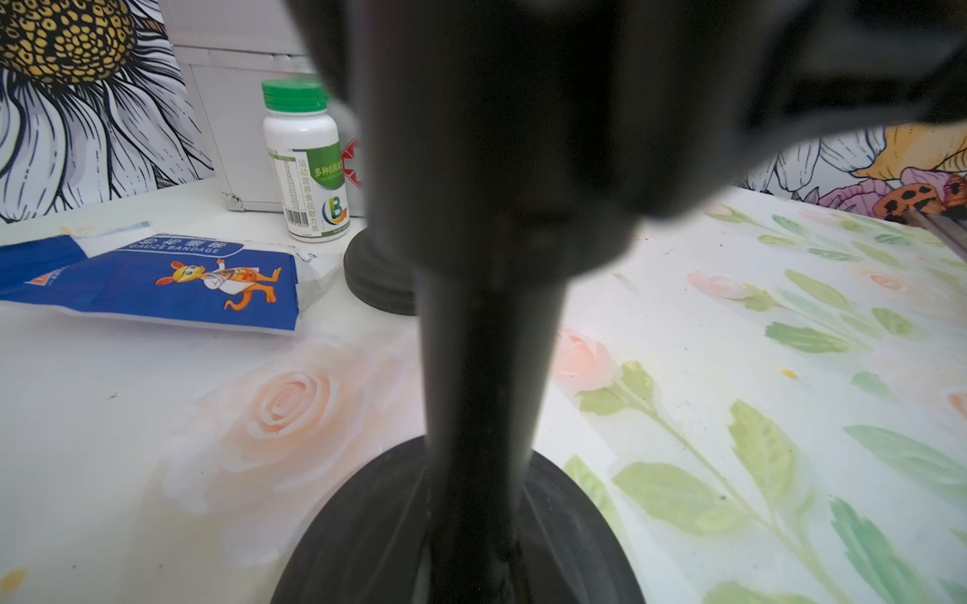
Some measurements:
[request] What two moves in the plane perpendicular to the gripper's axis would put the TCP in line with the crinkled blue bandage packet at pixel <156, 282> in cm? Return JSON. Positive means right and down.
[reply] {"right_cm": -16.6, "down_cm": -1.2}
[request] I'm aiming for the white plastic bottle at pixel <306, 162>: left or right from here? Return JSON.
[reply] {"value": "left"}
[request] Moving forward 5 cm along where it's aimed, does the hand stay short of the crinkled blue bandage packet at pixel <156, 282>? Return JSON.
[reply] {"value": true}
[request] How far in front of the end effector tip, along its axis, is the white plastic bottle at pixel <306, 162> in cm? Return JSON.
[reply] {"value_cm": 20.1}
